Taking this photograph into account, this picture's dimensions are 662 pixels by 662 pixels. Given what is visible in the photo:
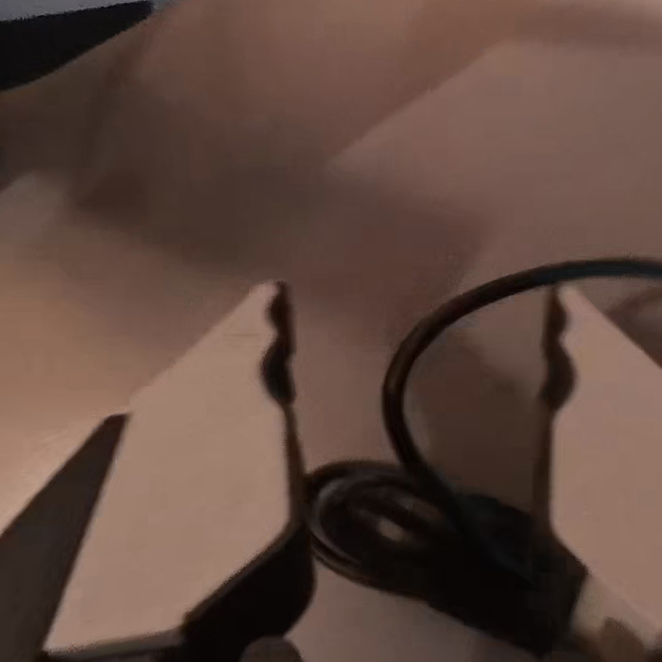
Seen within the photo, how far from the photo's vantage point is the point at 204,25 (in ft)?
0.76

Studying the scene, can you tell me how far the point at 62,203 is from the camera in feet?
0.73

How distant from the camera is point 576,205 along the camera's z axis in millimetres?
180

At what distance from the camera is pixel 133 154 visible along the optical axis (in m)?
0.22

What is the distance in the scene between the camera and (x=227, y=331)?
0.12 meters

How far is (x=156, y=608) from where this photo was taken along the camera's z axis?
0.220 ft

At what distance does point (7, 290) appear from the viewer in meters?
0.22

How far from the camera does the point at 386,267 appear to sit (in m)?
0.19
